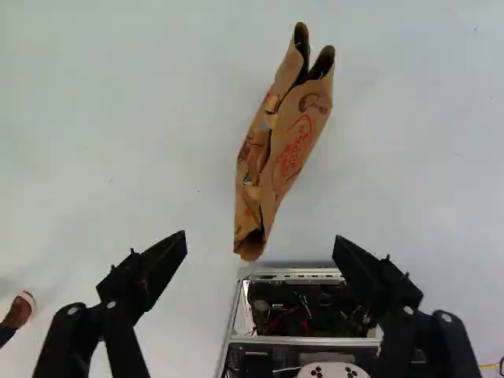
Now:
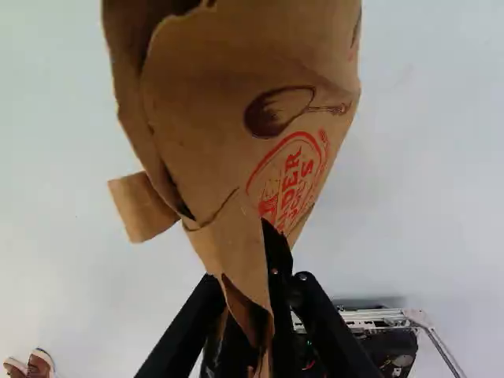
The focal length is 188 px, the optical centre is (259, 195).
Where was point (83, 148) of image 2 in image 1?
[123, 125]
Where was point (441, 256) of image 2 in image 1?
[403, 223]
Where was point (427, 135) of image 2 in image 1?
[386, 124]
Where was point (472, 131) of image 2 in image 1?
[420, 122]
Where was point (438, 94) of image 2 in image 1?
[393, 93]
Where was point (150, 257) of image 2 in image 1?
[167, 220]
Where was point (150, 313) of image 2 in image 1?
hidden
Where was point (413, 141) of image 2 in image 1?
[376, 128]
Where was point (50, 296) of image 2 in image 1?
[72, 258]
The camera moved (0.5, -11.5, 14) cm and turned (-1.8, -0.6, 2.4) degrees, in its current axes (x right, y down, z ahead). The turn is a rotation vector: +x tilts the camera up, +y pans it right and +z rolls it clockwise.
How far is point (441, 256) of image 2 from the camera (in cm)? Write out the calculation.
In image 1: (403, 223)
Lens distortion: small
Without the rotation = (403, 223) rotated by (1.8, 0.6, -2.4) degrees = (407, 211)
Shift in y = 211 − 256 = -45 px
Pixels from centre = 211 − 195 = 16 px
Depth = (focal length × move down − pixels from centre × move ahead) ÷ shift = (188 × (-11.5) − 16 × 14) ÷ (-45) = (-2162 − 224) ÷ (-45) = -2386 ÷ (-45) = 53.0 cm
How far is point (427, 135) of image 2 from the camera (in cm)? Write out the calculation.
In image 1: (386, 124)
Lens distortion: small
Without the rotation = (386, 124) rotated by (1.8, 0.6, -2.4) degrees = (387, 111)
Shift in x = 387 − 427 = -40 px
Pixels from centre = 387 − 259 = 128 px
Depth = (focal length × move right − pixels from centre × move ahead) ÷ shift = (188 × 0.5 − 128 × 14) ÷ (-40) = (94 − 1792) ÷ (-40) = -1698 ÷ (-40) = 42.5 cm
